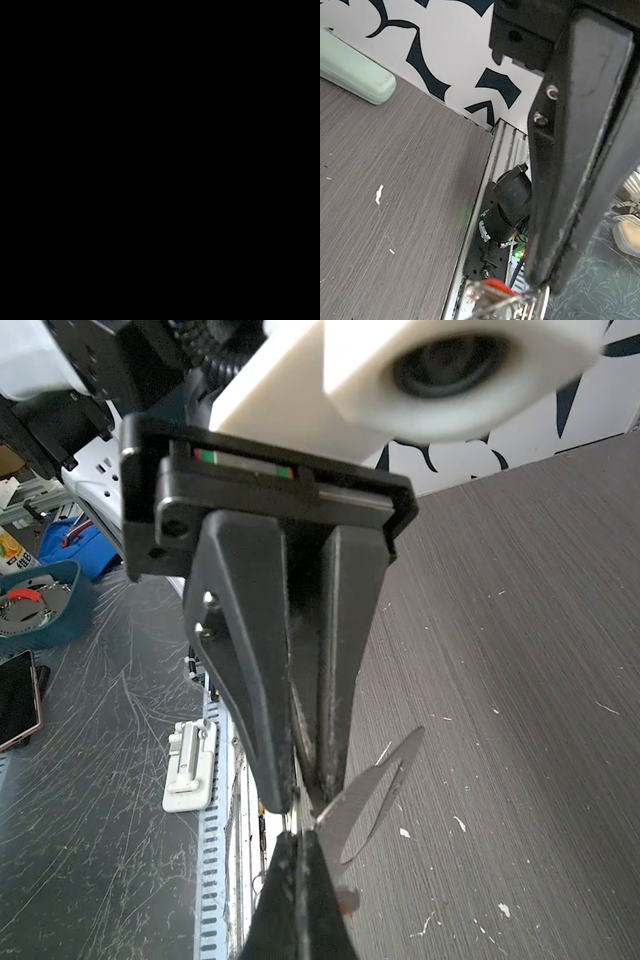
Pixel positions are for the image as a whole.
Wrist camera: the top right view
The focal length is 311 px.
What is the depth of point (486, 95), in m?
0.75
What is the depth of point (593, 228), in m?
0.09
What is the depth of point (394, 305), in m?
0.40
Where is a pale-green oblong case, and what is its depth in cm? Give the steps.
Location: (342, 63)
Edge pixels: (331, 82), (352, 48)
Size in the image = √((352 − 331)² + (82 − 48)²) = 40 px
True size ≈ 7.2 cm
Depth = focal length × true size / size in the image = 311 × 7.2 / 40 = 56.0 cm
